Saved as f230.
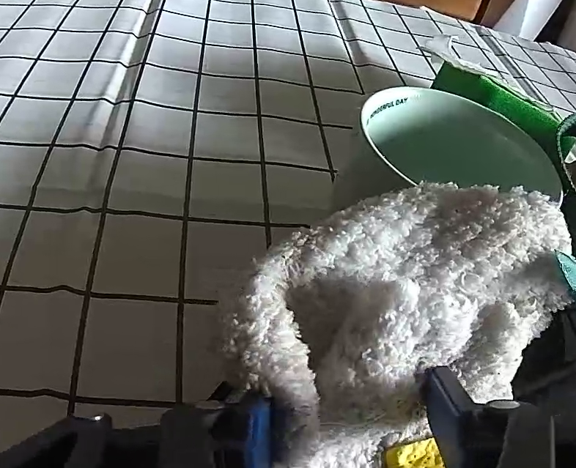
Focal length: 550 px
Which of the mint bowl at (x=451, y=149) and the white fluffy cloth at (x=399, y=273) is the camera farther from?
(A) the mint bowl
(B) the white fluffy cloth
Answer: A
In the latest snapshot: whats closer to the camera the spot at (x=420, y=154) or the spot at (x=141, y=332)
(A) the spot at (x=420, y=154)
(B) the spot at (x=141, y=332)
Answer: B
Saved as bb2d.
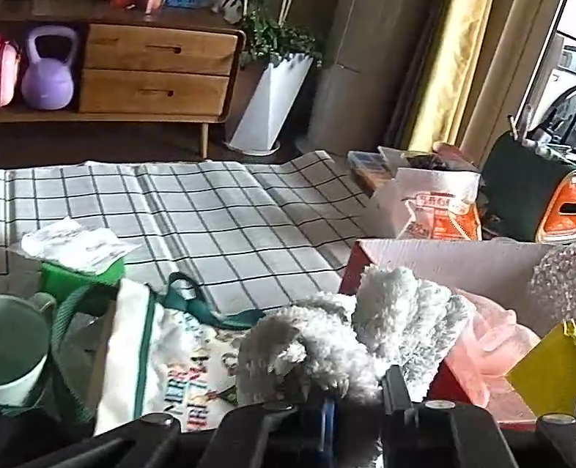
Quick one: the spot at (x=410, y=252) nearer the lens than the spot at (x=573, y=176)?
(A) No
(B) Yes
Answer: B
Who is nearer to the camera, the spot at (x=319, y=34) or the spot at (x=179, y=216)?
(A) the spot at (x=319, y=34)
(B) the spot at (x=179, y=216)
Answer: B
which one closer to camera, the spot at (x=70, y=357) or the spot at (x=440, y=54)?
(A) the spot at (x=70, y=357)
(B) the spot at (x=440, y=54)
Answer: A
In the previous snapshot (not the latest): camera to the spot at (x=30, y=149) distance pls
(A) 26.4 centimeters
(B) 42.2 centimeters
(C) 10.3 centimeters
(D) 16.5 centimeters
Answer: A
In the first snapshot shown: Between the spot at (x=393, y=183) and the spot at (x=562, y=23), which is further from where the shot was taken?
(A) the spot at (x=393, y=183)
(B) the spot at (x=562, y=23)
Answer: B
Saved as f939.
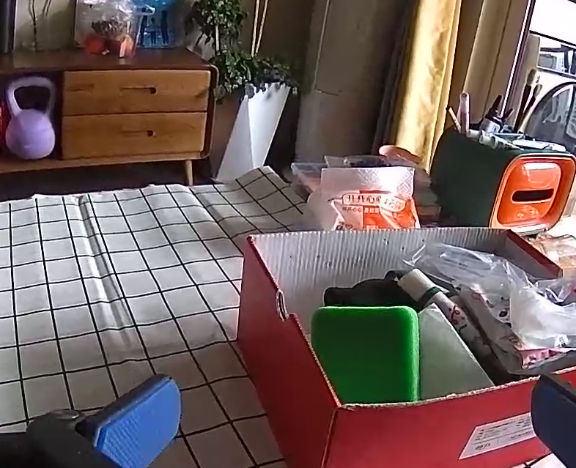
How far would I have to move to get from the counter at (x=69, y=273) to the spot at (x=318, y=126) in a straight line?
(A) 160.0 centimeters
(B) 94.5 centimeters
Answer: A
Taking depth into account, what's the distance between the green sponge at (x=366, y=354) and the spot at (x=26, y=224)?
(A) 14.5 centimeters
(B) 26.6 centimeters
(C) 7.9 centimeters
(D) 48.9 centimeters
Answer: D
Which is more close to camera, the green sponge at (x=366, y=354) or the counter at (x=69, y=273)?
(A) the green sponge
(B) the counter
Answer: A
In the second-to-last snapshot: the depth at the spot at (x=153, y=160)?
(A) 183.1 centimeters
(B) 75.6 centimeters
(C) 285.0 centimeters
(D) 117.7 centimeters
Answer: A
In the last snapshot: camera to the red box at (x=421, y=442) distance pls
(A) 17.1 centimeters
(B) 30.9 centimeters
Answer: B
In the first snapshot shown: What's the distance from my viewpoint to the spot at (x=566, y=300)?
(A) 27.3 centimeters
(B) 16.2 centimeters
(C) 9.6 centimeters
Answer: B
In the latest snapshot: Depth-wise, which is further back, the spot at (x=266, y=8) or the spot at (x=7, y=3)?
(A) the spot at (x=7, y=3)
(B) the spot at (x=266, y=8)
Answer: B
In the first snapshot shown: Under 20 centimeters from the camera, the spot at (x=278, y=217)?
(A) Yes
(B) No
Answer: B
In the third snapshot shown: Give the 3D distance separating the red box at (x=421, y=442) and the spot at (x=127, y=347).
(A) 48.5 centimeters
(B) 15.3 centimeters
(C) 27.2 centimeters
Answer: C
